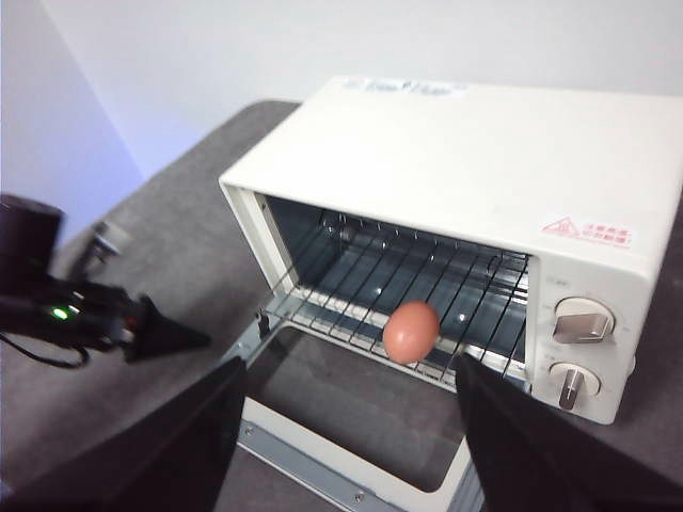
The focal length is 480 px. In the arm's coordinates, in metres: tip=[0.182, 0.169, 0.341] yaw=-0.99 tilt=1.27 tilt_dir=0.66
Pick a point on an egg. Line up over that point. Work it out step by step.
Egg: at (412, 332)
Spot straight below the gripper: below the picture
Gap right in the picture ≈ -0.003 m
Gap up in the picture ≈ 0.207 m
Picture right, in the arm's axes = (cos(yaw), sin(yaw)) = (cos(-0.99), sin(-0.99)) = (0.549, -0.836)
Picture up, in the arm's axes = (-sin(yaw), cos(yaw)) = (0.836, 0.549)
Move = gap right · picture right + gap up · picture up = -0.003 · (0.549, -0.836) + 0.207 · (0.836, 0.549) = (0.171, 0.116) m
New position = tip + move = (0.182, 0.169) + (0.171, 0.116) = (0.353, 0.285) m
Length of the move = √(0.171² + 0.116²) = 0.207 m
Already lined up (within 0.02 m)? 0.207 ≥ 0.02, so no
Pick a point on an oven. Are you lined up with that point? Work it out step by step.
Oven: at (480, 140)
Spot straight below the gripper: below the picture
Gap right in the picture ≈ 0.085 m
Gap up in the picture ≈ 0.298 m
Picture right, in the arm's axes = (cos(yaw), sin(yaw)) = (cos(-0.99), sin(-0.99)) = (0.549, -0.836)
Picture up, in the arm's axes = (-sin(yaw), cos(yaw)) = (0.836, 0.549)
Move = gap right · picture right + gap up · picture up = 0.085 · (0.549, -0.836) + 0.298 · (0.836, 0.549) = (0.296, 0.093) m
New position = tip + move = (0.182, 0.169) + (0.296, 0.093) = (0.478, 0.262) m
Length of the move = √(0.296² + 0.093²) = 0.310 m
Lined up (within 0.02 m)? 0.310 ≥ 0.02, so no
